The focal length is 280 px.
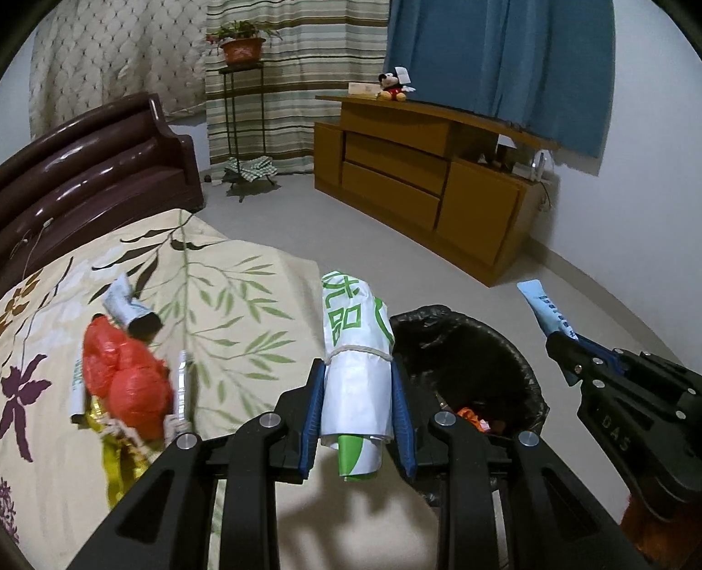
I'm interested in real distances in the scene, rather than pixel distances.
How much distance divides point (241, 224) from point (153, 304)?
1444 millimetres

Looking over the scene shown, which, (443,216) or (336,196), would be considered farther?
(336,196)

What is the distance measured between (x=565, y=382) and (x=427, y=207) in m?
0.975

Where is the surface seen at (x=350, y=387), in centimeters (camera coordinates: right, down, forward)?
(0.0, 3.6, 9.4)

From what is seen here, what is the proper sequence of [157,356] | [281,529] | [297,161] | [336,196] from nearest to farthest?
1. [281,529]
2. [157,356]
3. [336,196]
4. [297,161]

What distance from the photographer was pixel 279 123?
1.791 meters

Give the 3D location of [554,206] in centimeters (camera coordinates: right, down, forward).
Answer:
(110.7, -44.8, 119.6)

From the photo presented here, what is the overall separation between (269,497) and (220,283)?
0.215 m

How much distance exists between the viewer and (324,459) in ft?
0.425

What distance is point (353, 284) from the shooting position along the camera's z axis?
0.408 ft

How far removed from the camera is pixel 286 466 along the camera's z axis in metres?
0.061

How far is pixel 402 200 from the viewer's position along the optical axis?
1.350 meters

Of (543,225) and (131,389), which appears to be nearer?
(131,389)

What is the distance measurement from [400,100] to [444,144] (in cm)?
42.7

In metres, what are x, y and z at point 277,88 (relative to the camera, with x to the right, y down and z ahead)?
(-0.539, -1.449, 1.631)

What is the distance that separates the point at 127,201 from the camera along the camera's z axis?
45.96 inches

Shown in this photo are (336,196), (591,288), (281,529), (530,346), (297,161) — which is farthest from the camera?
(297,161)

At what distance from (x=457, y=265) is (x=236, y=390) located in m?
1.260

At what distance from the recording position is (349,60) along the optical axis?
1.532 metres

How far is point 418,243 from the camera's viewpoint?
4.622 ft

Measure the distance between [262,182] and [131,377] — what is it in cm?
215.3

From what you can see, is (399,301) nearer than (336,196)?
Yes

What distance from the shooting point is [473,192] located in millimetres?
1022
